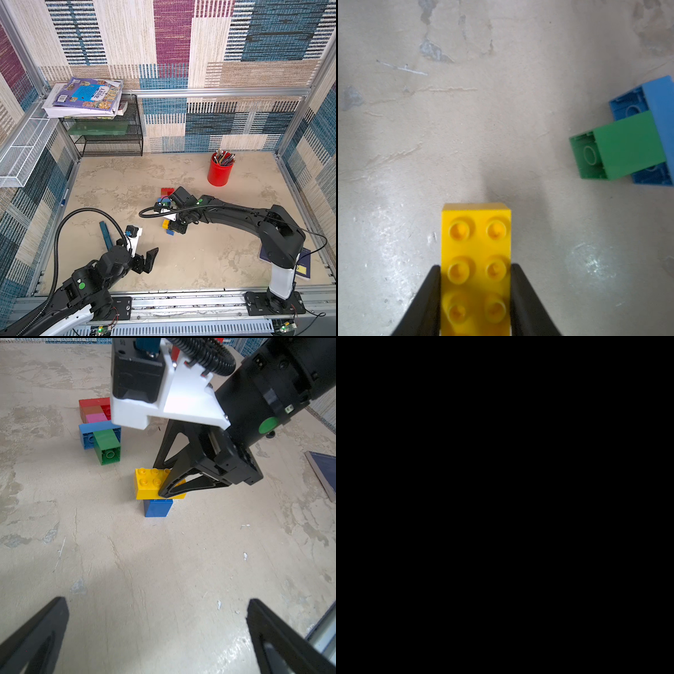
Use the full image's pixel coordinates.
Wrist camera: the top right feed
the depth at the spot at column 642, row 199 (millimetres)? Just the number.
173
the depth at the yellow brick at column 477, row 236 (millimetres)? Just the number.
87
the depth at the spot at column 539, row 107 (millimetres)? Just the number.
160
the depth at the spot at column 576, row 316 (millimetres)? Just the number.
161
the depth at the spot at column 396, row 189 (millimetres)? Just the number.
139
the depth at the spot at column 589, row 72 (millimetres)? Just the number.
168
